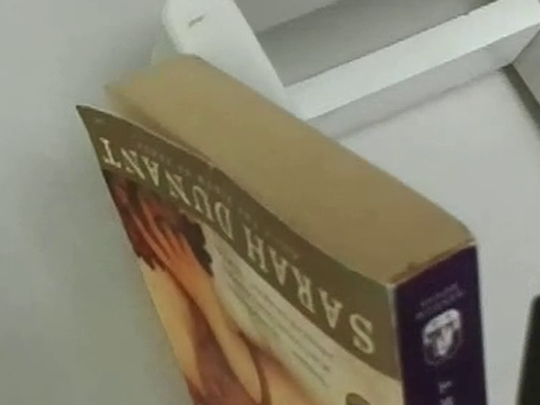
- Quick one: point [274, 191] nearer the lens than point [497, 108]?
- yep
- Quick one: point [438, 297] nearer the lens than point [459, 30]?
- yep
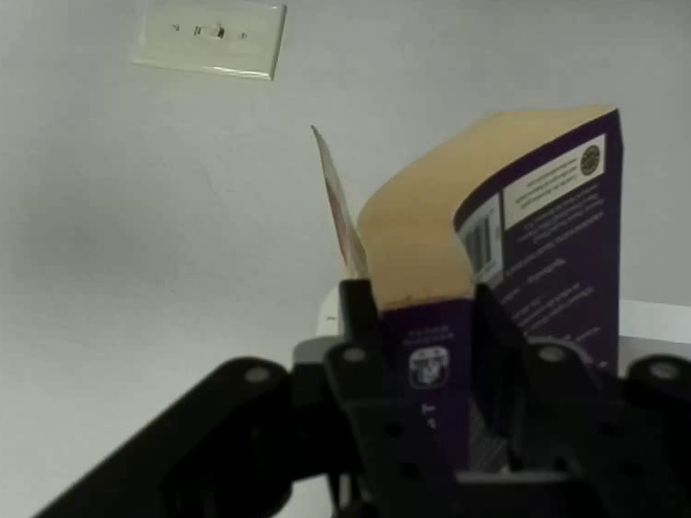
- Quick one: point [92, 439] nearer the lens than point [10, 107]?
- yep
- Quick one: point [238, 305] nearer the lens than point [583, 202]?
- nope
